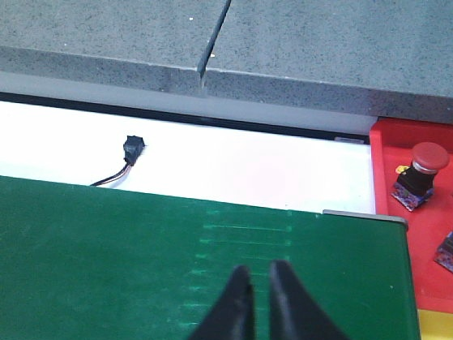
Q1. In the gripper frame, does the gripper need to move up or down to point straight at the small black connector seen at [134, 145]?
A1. Down.

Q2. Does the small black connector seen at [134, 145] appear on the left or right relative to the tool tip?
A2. left

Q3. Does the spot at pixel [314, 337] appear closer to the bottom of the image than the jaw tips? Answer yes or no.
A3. Yes.

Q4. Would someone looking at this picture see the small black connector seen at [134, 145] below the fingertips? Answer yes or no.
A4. No.

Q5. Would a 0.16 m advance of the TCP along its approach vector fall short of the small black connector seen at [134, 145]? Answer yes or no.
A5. Yes.

